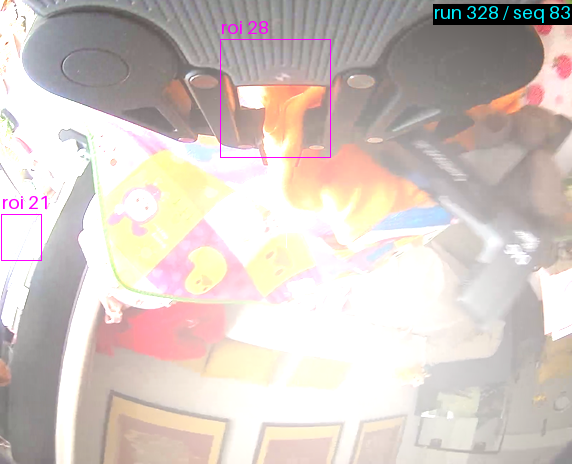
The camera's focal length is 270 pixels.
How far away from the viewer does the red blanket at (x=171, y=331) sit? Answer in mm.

Depth: 896 mm.

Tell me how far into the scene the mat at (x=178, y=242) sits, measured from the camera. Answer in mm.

I'd say 547 mm.

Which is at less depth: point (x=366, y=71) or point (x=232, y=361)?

It's point (x=366, y=71).

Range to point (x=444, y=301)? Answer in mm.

Close to 1104 mm.

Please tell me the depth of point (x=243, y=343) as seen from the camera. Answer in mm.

Looks like 1272 mm.

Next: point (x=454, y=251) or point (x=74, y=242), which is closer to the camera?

Point (x=74, y=242) sits closer.

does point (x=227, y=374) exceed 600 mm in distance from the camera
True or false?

true

